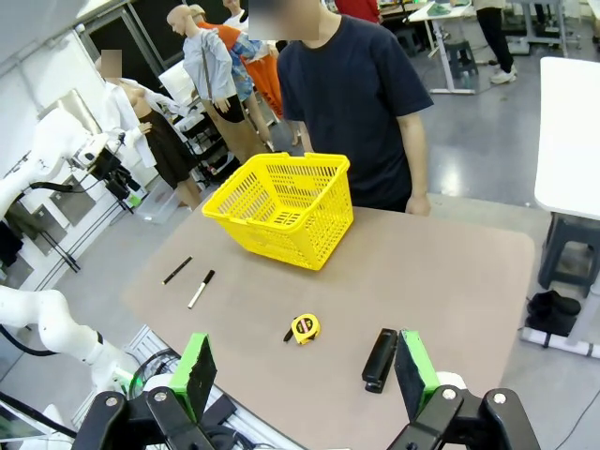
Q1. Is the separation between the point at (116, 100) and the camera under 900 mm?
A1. no

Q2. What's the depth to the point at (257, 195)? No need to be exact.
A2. Roughly 1011 mm.

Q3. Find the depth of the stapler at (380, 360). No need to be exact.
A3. The stapler at (380, 360) sits about 564 mm away.

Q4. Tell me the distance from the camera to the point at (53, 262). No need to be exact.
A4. I'd say 3453 mm.

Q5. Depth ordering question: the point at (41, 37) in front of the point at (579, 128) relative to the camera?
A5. no

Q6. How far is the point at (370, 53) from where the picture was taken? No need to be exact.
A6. 773 mm from the camera.

